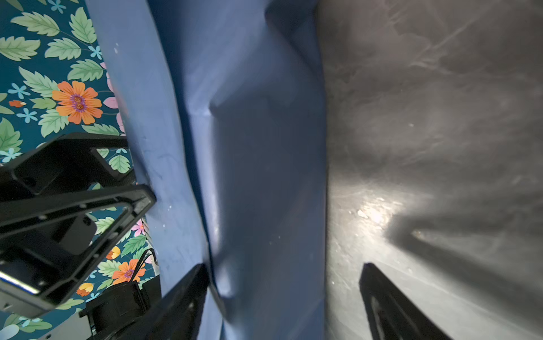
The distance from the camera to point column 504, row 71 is 7 centimetres.
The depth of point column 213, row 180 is 7 centimetres.
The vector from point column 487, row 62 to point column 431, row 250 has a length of 8 centimetres.
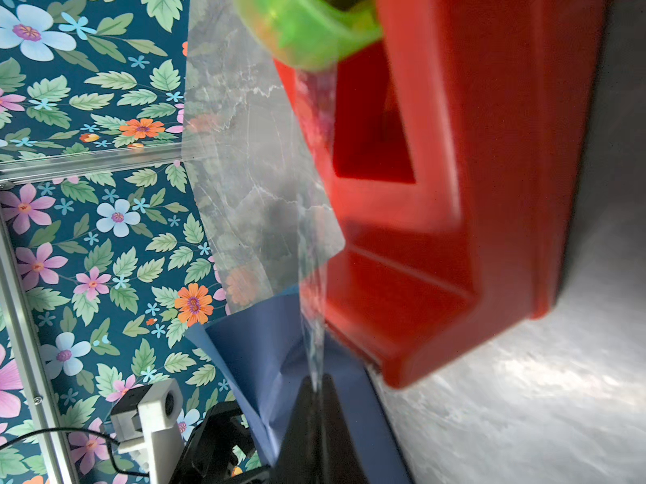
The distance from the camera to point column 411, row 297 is 7 centimetres.
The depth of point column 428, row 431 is 16 centimetres.
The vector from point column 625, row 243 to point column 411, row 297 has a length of 6 centimetres.
